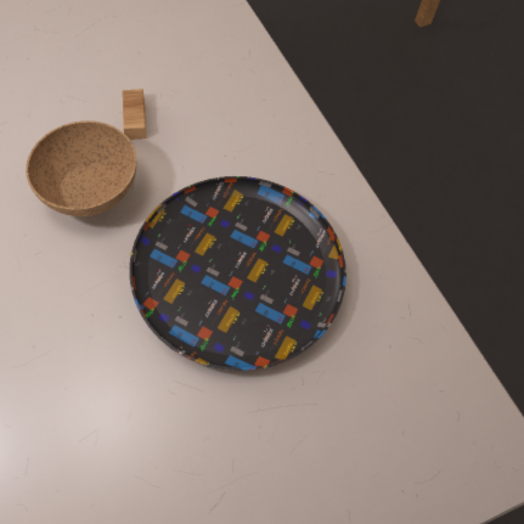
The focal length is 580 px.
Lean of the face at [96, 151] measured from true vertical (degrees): 38
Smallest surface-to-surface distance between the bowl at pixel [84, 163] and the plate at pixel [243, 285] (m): 0.031
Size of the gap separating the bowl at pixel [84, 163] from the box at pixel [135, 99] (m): 0.029
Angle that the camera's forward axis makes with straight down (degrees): 28
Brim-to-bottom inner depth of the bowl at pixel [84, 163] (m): 0.042
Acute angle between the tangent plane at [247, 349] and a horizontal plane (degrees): 1
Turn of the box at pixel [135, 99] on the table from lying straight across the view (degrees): 82
